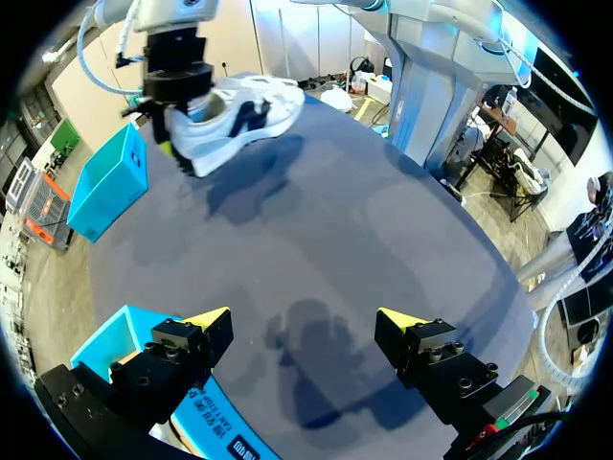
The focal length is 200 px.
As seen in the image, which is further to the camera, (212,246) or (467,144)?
(467,144)

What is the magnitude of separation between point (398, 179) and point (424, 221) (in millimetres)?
118

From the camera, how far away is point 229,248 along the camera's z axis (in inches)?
14.48

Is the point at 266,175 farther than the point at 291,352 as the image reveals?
Yes

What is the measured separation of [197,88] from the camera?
0.452 ft

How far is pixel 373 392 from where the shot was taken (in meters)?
0.240

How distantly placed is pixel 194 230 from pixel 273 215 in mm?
177

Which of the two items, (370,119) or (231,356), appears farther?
(370,119)

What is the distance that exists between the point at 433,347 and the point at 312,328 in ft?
0.864

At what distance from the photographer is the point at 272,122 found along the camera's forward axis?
0.326 metres

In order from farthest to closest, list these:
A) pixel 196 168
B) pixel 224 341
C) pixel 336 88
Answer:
pixel 336 88 > pixel 196 168 > pixel 224 341

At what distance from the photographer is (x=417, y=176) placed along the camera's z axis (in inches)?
16.77

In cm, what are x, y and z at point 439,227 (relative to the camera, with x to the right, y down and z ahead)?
(28.6, -1.5, 36.4)

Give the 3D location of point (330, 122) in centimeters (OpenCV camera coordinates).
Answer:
(7.7, -33.4, 53.3)

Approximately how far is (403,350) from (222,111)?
0.339 m

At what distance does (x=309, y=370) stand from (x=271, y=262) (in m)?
0.197

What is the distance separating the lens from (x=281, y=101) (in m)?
0.319

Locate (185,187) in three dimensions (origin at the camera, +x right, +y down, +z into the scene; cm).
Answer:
(-31.0, -12.3, 45.1)

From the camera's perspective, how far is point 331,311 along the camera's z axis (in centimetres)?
30.9

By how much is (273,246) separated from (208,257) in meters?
0.133

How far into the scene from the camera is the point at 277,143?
1.631ft

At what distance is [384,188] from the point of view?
41.3 cm

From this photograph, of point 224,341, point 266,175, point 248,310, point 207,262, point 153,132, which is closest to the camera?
point 224,341
